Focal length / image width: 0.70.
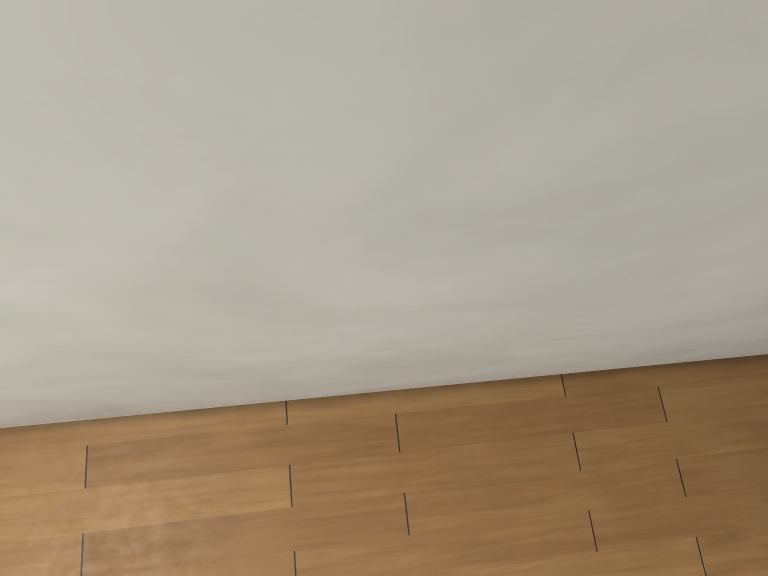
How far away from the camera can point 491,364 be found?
5.105 ft

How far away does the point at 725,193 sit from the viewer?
542mm

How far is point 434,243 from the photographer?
1.923 ft

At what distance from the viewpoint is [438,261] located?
64.4 cm

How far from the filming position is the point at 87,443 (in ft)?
5.72

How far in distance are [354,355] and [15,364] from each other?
61.3 centimetres

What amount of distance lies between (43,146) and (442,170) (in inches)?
10.87

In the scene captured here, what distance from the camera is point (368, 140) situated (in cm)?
38.1

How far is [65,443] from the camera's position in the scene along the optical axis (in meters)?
1.74

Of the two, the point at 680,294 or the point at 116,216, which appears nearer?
the point at 116,216

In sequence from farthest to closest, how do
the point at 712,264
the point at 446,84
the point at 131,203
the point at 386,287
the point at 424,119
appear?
the point at 712,264
the point at 386,287
the point at 131,203
the point at 424,119
the point at 446,84

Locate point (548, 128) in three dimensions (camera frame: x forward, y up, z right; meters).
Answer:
(0.391, 0.114, 0.118)

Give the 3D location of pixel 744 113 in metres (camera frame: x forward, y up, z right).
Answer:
(0.401, 0.128, 0.264)

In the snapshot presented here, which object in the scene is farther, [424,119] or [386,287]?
[386,287]

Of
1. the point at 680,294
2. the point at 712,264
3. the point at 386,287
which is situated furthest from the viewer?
the point at 680,294

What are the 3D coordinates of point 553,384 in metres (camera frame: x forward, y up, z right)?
(1.997, -0.352, 0.619)

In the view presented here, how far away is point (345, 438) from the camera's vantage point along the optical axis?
1.85 meters

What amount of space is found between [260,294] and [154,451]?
1325 mm

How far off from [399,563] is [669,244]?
4.783 feet

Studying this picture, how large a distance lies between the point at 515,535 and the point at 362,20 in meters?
1.88

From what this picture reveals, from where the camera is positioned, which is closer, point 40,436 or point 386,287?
point 386,287

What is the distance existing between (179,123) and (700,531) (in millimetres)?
2203

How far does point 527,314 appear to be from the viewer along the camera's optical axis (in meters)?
0.97
